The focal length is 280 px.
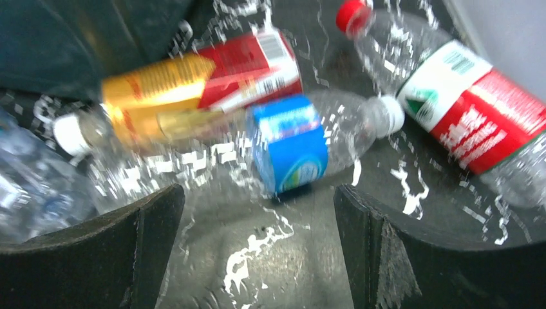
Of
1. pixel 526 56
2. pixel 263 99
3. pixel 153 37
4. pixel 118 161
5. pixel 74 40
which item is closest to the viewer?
pixel 118 161

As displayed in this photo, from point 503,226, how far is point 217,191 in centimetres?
22.0

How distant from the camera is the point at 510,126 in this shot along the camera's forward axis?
0.186 metres

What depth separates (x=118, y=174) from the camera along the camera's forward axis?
17.5 centimetres

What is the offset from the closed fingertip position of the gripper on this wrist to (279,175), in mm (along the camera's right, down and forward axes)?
(12, -6, 29)

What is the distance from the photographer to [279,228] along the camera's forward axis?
213mm

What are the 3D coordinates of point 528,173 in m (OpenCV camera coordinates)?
(0.177, 0.011, 0.191)

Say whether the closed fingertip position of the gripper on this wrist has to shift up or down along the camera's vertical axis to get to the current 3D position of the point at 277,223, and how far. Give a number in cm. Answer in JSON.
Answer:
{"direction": "down", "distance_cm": 3.3}

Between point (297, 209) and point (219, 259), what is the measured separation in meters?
0.069

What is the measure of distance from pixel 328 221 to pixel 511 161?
0.133 metres

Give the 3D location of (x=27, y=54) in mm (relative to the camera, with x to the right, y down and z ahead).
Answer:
(-220, -92, 247)

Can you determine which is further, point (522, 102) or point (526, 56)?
point (526, 56)

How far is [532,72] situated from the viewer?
0.279 meters

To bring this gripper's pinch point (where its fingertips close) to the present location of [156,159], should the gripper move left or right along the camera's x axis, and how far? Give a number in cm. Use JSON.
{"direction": "left", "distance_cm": 6.6}

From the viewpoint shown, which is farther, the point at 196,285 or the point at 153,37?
the point at 153,37

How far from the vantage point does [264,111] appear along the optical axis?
7.35 inches

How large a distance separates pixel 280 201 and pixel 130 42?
0.185 m

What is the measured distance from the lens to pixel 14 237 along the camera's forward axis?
17.4 centimetres

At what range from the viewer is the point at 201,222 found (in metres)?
0.214

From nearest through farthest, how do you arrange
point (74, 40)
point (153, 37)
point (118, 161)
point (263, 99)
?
point (118, 161) → point (263, 99) → point (74, 40) → point (153, 37)

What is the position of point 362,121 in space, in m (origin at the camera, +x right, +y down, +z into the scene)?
(0.063, -0.025, 0.195)

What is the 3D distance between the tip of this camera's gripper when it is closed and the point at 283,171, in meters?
0.033

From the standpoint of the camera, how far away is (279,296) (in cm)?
19.2

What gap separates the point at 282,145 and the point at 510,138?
0.154m

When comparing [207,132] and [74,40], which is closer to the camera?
[207,132]

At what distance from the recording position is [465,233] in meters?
0.212

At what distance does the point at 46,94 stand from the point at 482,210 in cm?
40.6
